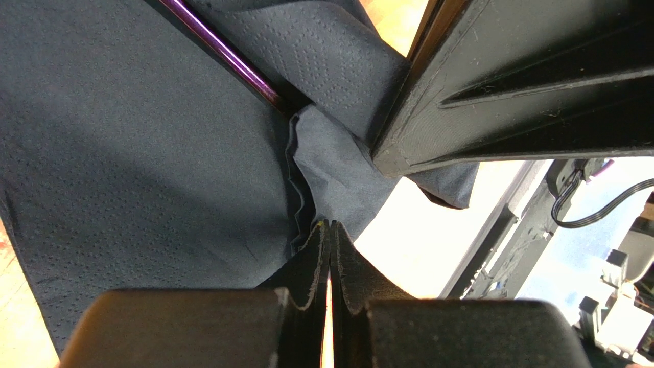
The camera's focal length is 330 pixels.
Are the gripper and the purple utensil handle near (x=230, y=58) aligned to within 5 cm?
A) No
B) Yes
A) No
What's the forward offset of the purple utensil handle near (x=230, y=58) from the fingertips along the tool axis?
1.4 cm
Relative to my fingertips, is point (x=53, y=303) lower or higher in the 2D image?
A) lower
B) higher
A) lower
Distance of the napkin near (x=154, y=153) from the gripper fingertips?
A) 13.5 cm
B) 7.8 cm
B) 7.8 cm
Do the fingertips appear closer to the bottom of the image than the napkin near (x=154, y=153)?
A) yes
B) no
A) yes
